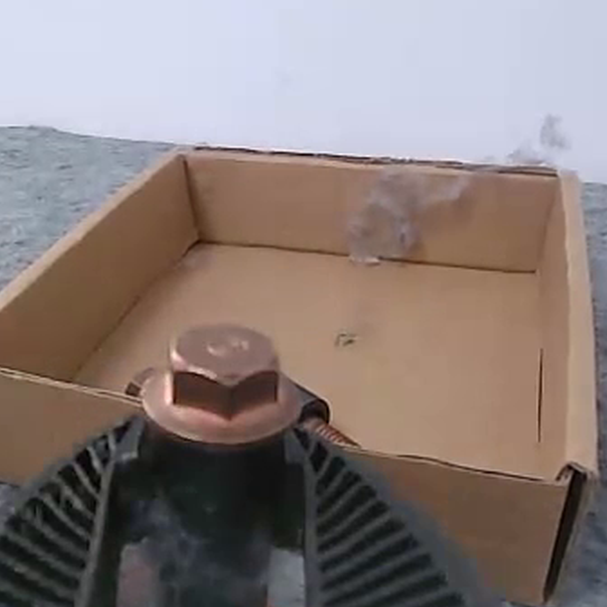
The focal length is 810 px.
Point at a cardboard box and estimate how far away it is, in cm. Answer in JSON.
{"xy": [448, 354], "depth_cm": 26.2}
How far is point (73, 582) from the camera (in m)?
0.089
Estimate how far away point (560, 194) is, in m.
0.273
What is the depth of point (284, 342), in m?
0.273
